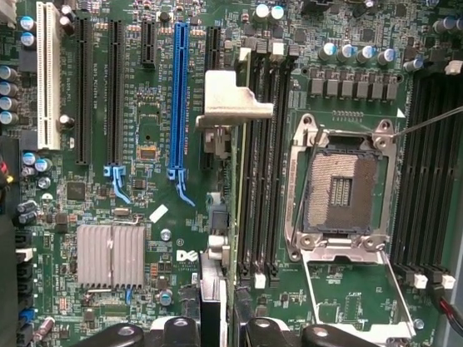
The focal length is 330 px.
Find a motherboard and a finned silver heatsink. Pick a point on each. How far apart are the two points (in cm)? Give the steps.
Motherboard: pixel (151, 147), depth ≈ 22.0 cm
Finned silver heatsink: pixel (110, 251), depth ≈ 22.2 cm
Offset in the image plane ≈ 7.5 cm
Depth offset = 22.2 - 22.0 = 0.2 cm
Distance = √(offset in the image plane² + depth offset²) = √(7.5² + 0.2²) = 7.5 cm
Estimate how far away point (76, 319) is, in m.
0.23
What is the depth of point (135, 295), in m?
0.23
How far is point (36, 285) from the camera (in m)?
0.23
